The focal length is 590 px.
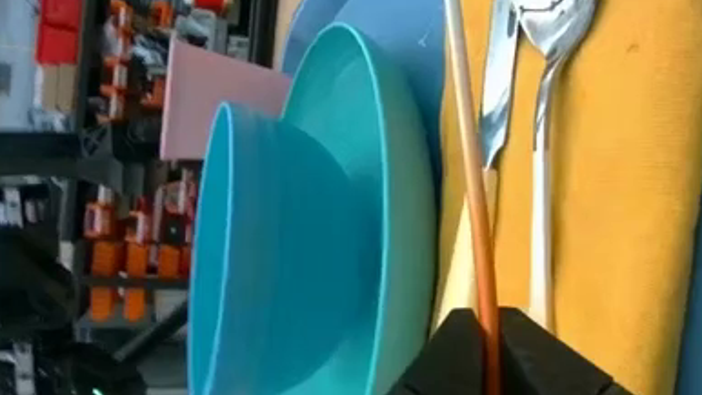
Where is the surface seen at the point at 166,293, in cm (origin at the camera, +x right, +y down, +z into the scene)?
(-77.3, 41.3, 257.8)

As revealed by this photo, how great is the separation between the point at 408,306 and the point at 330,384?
0.395 ft

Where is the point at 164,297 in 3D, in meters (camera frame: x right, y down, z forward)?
(-0.781, 0.428, 2.580)

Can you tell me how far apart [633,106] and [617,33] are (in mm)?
20

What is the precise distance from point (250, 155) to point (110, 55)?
2178 mm

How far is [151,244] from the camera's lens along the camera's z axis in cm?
248.6

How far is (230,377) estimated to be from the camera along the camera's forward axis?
9.54 inches

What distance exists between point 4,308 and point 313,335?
29.0 centimetres

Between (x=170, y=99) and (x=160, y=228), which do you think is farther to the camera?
(x=160, y=228)

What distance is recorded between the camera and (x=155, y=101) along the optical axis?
2.24m

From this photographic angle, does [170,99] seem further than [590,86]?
Yes

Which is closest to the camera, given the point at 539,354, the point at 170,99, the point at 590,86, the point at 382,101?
the point at 539,354

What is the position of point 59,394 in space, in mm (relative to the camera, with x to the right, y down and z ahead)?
(-217, 148, 459)

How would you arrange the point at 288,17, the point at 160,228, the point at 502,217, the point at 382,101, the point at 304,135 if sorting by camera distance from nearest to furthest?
the point at 502,217
the point at 382,101
the point at 304,135
the point at 288,17
the point at 160,228

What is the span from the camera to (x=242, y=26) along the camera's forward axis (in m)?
2.33

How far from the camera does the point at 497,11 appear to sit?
0.19 metres

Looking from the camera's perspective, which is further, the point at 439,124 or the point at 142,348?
the point at 142,348

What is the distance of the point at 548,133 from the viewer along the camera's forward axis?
16.4 centimetres

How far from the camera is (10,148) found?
65.1 cm

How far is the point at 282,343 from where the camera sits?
0.25m

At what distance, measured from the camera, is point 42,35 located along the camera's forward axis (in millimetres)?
2152

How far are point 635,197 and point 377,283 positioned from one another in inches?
6.24

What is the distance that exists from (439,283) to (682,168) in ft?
0.37
